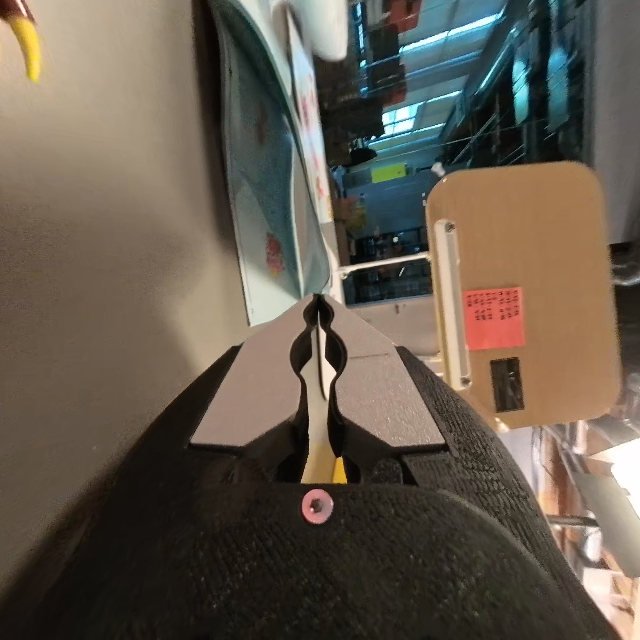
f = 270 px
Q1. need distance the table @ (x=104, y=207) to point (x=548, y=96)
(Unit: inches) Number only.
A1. 190.8

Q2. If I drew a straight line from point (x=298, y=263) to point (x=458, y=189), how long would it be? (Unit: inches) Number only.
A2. 9.8

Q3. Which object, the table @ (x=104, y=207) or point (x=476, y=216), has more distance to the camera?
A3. point (x=476, y=216)

